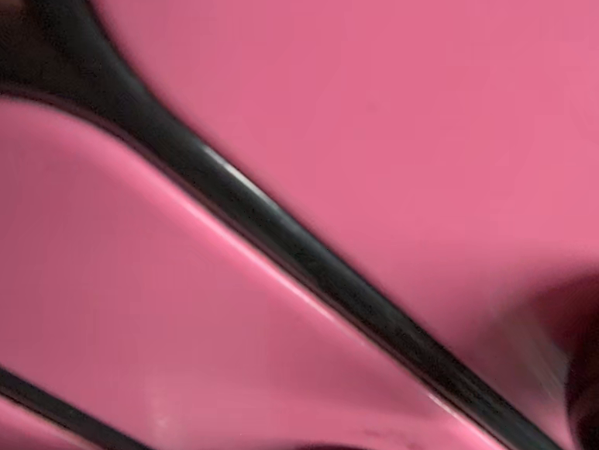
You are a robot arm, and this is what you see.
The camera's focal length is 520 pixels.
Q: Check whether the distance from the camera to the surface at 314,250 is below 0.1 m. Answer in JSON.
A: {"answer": true}
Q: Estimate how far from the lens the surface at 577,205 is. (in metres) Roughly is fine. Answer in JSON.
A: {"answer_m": 0.06}
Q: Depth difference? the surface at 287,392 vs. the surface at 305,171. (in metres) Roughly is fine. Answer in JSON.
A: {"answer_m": 0.02}
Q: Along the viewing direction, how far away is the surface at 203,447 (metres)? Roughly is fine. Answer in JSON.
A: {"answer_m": 0.10}
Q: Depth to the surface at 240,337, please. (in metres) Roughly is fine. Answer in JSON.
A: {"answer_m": 0.08}
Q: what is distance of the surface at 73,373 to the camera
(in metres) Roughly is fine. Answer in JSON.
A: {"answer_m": 0.09}
